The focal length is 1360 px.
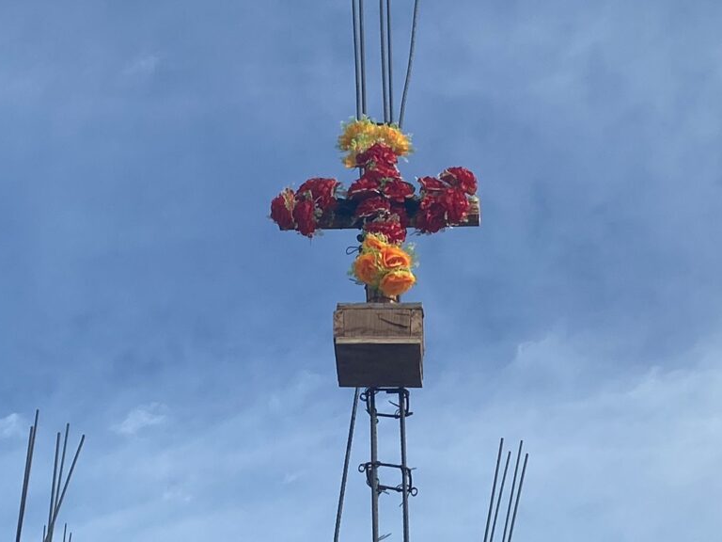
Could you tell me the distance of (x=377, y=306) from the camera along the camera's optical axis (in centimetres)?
1314

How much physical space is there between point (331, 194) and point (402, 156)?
3.31 ft

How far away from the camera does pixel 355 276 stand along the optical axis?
44.3ft

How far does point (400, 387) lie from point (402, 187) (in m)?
2.05

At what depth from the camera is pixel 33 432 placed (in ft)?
44.8

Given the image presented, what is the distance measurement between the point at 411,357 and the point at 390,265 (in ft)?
3.06

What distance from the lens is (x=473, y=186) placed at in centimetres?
1418

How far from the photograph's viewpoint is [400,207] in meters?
14.0

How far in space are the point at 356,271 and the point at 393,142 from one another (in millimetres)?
1745

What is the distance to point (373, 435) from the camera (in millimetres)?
13629

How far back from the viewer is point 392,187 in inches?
552

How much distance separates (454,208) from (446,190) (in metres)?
0.24

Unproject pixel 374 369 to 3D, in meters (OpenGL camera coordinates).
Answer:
(0.13, -0.96, -13.32)

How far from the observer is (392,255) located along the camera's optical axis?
44.1ft

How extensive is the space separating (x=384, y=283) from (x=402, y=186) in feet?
3.97

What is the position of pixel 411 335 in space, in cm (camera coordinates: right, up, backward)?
(48, -62, -1303)

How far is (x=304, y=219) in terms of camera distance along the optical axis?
13.9m

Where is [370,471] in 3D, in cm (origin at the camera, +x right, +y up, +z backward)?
(10, -199, -1347)
